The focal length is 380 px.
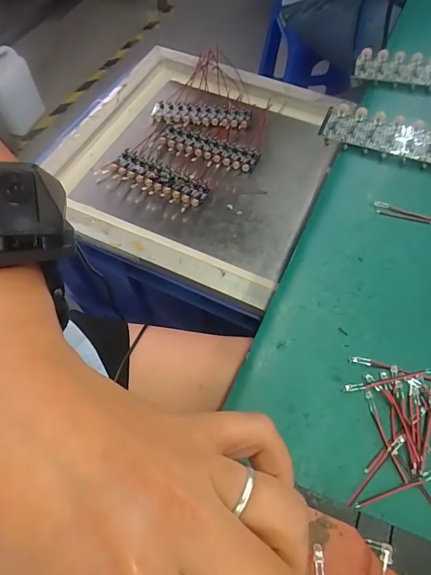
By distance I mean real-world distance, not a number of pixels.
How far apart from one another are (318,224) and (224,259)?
229 millimetres

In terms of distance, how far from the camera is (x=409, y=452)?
0.198 m

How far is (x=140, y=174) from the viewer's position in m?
0.560

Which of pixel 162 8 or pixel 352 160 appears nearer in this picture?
pixel 352 160

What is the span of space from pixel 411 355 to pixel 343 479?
0.277ft

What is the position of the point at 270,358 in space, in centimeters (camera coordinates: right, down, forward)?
(3.4, 4.3, 23.1)

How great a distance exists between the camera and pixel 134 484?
0.105 metres

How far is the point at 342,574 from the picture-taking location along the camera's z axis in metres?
0.149

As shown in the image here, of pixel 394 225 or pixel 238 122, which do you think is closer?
pixel 394 225

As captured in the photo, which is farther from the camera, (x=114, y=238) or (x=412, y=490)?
(x=114, y=238)

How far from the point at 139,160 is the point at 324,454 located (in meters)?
0.501

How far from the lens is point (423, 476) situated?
7.61 inches

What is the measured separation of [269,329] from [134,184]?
1.286ft

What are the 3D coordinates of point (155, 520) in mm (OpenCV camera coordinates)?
(-16, 62, 100)

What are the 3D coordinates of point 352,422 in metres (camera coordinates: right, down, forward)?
(0.076, 0.075, 0.211)

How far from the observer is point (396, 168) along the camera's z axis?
0.306 metres

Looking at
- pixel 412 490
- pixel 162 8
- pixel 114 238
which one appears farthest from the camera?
pixel 162 8

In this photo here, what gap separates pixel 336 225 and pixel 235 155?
0.346 m

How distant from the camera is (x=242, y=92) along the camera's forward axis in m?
0.648

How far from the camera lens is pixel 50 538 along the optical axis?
9.2 centimetres

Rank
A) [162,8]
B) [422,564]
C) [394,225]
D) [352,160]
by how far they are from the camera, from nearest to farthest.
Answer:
[422,564] → [394,225] → [352,160] → [162,8]

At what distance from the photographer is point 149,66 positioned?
2.207 ft

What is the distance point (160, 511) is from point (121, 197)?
51.0 cm
